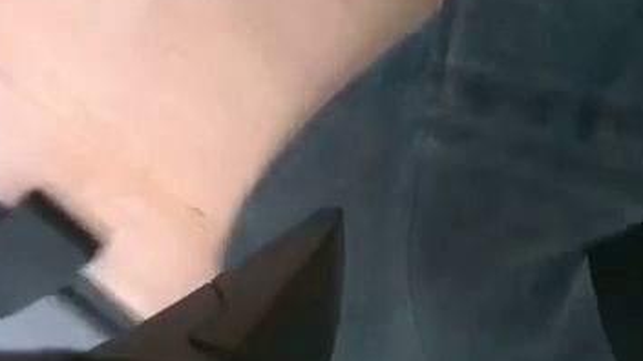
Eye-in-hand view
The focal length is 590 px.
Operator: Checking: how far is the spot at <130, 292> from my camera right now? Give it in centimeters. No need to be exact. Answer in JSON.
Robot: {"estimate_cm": 21}
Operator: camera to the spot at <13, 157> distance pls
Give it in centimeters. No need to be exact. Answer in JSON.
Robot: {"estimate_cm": 19}
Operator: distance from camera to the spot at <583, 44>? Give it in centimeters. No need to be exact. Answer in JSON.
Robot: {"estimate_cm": 10}
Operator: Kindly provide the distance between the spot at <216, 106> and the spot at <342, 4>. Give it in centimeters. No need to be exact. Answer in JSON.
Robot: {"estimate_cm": 4}
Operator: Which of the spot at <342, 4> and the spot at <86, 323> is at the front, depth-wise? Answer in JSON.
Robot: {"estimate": "spot at <342, 4>"}
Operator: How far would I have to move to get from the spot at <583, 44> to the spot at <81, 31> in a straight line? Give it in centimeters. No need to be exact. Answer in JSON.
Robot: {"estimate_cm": 12}
